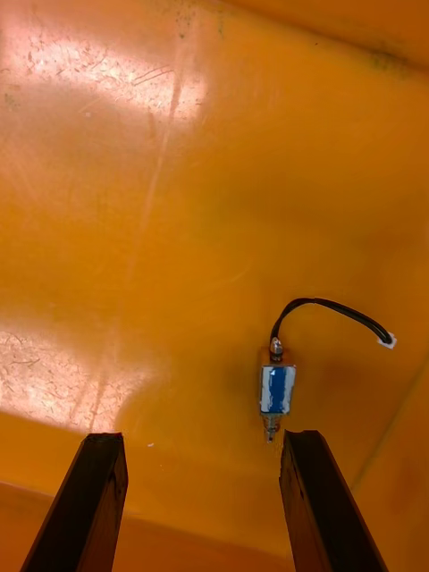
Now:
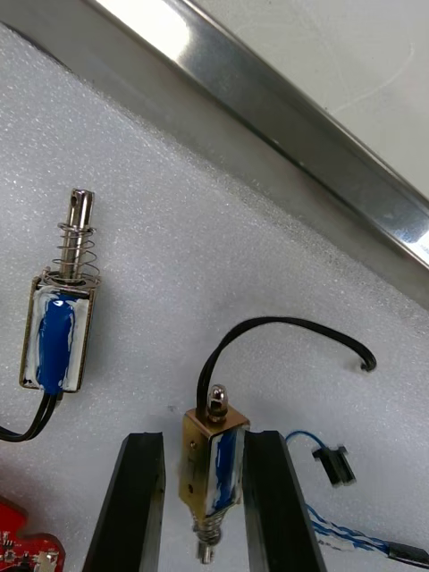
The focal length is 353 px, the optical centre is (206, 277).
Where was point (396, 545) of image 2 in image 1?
out of view
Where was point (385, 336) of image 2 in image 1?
out of view
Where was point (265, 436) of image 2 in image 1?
on the gripper
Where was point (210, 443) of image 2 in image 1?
moved
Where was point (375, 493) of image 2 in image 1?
out of view
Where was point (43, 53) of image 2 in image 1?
out of view
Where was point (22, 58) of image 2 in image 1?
out of view
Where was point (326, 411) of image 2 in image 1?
out of view
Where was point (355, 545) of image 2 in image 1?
out of view
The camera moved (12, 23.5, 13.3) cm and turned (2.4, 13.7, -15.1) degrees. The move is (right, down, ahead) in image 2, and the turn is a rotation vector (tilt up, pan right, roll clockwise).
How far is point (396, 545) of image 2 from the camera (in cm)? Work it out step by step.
Match in image 1: out of view, so can't triangulate
Estimated depth ≈ 14.3 cm
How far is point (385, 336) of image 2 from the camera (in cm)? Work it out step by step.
Match in image 1: out of view, so can't triangulate
Estimated depth ≈ 11.9 cm
